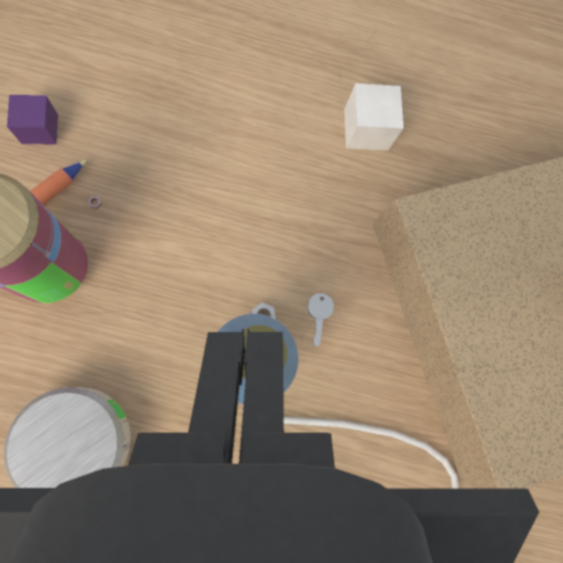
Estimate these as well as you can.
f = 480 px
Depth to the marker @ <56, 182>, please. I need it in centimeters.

The camera is 41.4 centimeters from the marker @ <56, 182>.

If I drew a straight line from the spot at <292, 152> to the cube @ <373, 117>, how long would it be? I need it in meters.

The distance is about 0.082 meters.

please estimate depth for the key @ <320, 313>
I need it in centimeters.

About 42.8 centimeters.

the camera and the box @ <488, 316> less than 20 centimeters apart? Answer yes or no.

no

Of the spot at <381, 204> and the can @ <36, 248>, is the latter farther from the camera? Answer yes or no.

no

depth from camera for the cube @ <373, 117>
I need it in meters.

It's 0.431 meters away.

